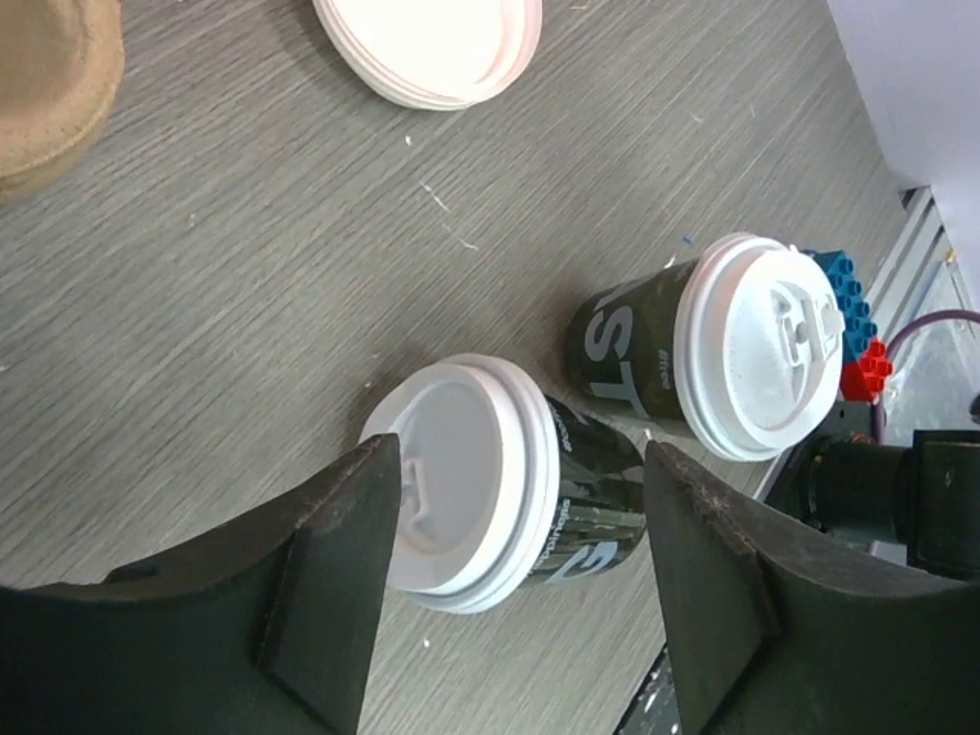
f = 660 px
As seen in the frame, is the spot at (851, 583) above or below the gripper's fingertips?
Below.

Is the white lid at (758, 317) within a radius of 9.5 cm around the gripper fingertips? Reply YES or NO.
NO.

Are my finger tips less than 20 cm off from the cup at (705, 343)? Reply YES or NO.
YES.

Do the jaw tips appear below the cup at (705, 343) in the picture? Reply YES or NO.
YES.

